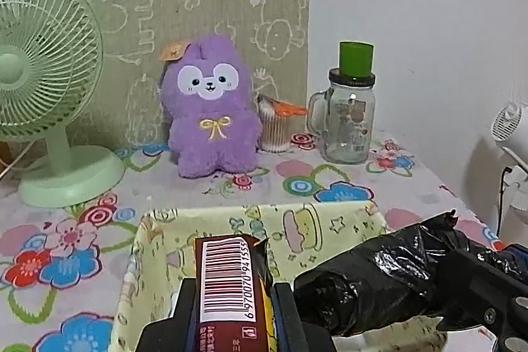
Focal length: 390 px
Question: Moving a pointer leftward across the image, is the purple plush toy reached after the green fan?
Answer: no

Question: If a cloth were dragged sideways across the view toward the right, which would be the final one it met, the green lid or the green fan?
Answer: the green lid

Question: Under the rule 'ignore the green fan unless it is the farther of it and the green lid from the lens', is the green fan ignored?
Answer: yes

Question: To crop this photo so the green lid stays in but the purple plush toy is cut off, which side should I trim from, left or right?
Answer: left

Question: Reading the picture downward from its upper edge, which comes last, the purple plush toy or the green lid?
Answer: the purple plush toy

